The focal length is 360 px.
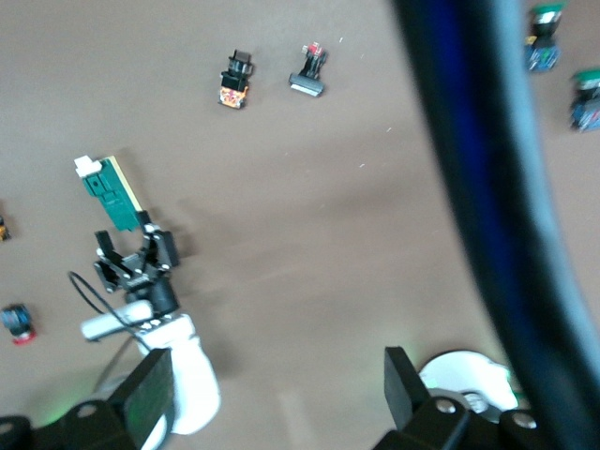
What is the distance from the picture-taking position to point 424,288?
648 mm

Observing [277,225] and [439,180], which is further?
[277,225]

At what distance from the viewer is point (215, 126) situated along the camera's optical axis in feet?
1.846

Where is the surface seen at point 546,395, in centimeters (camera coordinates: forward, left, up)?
(13.2, -9.0, -6.2)

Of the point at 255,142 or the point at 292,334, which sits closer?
the point at 255,142

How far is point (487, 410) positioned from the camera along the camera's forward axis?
0.577m

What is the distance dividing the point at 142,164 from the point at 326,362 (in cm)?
50.7

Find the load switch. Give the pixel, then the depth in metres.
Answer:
(112, 191), 0.578 metres

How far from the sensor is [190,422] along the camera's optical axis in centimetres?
54.9

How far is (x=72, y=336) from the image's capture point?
75.0cm

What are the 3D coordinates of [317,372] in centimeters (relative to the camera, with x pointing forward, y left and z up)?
(74.0, -3.1, -29.9)

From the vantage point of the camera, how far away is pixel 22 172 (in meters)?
0.614

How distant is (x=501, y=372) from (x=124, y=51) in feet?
2.742

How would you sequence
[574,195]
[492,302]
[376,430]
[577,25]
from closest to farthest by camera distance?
[492,302] < [577,25] < [574,195] < [376,430]

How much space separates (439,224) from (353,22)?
0.335 meters

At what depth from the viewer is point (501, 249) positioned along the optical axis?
0.120m

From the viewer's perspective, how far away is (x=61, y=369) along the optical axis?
2.596 ft

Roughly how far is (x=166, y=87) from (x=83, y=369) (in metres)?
0.638
